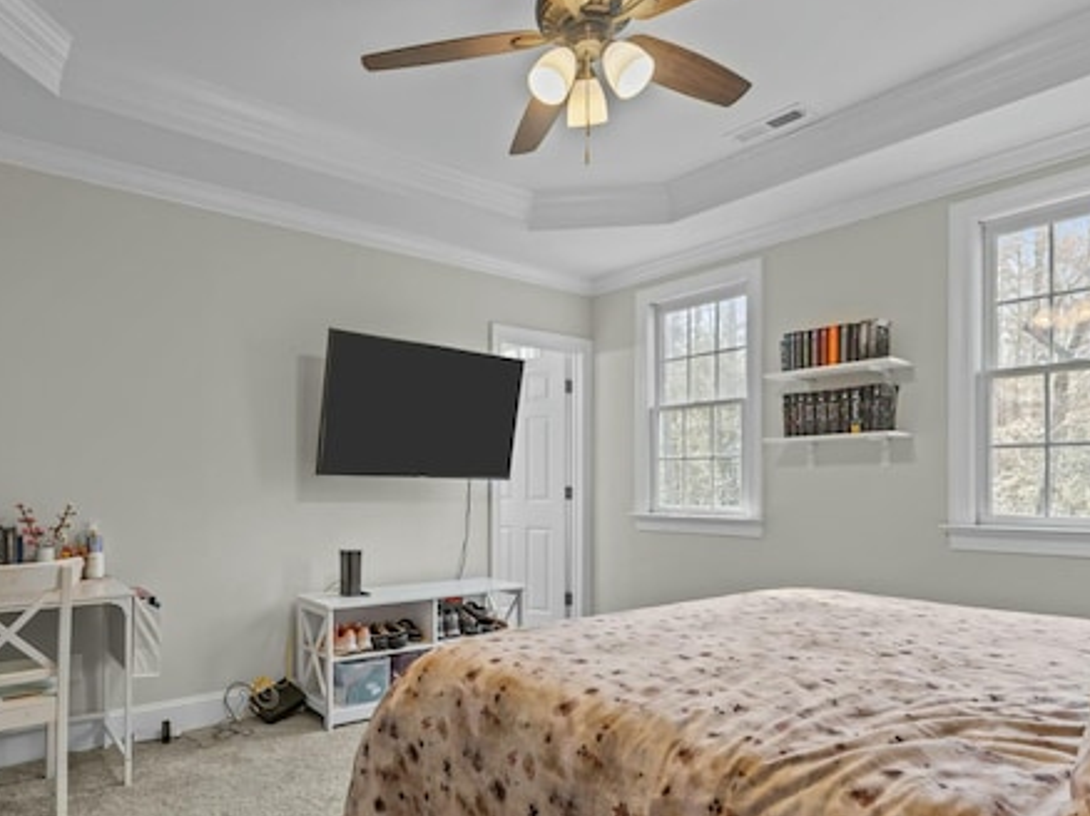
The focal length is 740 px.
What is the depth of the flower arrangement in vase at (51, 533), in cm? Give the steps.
Endpoints: (16, 522), (77, 522)
True size ≈ 25.7 cm
Size in the image = 77 − 16 = 61 px
Distance = focal length × true size / size in the image = 740 × 25.7 / 61 = 311.8 cm
